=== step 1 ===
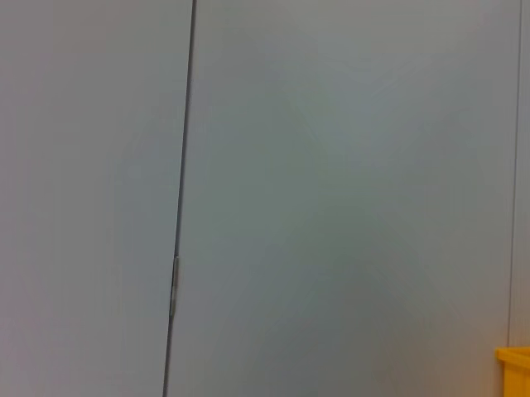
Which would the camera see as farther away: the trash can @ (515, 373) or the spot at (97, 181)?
the trash can @ (515, 373)
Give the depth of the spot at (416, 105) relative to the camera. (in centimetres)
around 51.6 cm
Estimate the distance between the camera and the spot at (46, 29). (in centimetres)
around 36.7 cm
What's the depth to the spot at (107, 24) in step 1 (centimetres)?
around 38.6 cm
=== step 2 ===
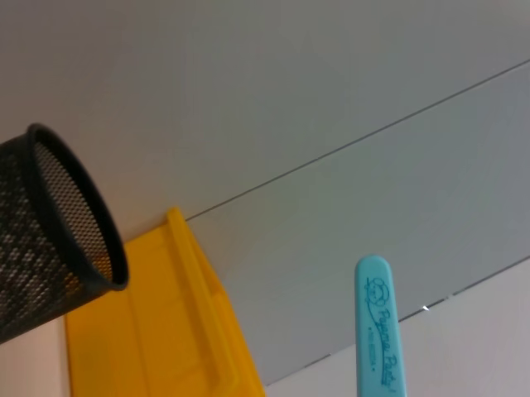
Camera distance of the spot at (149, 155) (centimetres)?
around 40.8 cm
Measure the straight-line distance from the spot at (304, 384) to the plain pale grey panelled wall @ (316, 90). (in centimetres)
around 49.0 cm
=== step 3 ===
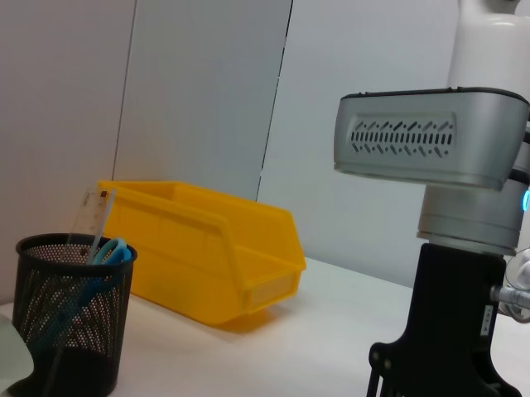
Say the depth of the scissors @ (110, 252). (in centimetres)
around 38.6 cm
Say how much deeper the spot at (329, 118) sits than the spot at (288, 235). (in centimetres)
around 29.5 cm
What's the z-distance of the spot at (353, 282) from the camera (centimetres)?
around 80.1 cm
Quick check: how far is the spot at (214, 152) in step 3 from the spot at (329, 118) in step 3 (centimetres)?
around 23.3 cm
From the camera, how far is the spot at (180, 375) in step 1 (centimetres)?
around 40.5 cm
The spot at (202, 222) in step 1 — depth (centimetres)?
around 41.3 cm
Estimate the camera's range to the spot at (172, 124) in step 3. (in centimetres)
around 68.1 cm
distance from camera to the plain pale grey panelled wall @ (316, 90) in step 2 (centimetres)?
around 42.5 cm
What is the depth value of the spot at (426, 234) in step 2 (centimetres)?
around 64.0 cm
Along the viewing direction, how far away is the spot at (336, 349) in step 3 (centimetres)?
around 53.2 cm
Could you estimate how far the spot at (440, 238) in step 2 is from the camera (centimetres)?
around 66.0 cm
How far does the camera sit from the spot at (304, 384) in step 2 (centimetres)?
around 75.1 cm
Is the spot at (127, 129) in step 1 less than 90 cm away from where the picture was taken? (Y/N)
Y
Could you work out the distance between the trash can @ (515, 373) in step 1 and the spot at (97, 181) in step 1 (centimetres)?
around 47.1 cm
